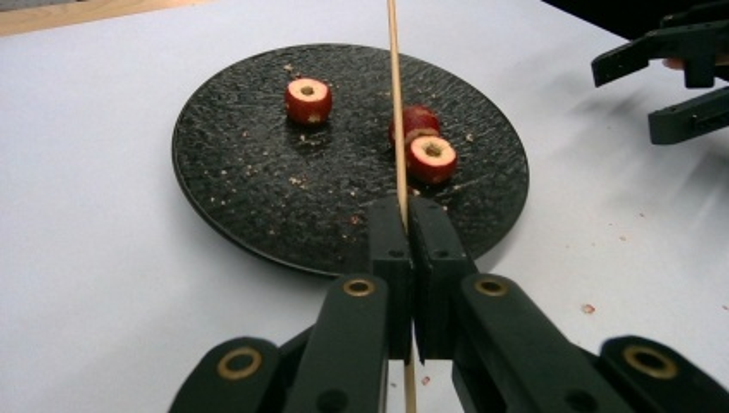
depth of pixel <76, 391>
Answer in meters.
0.140 meters
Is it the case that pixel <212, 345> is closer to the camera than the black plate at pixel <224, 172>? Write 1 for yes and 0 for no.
1
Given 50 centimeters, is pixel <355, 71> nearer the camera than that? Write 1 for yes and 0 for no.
1
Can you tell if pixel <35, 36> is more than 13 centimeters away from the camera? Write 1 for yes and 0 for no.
1
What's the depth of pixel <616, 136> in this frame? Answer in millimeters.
298 millimeters
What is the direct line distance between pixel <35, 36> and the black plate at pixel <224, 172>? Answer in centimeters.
23.0 centimeters
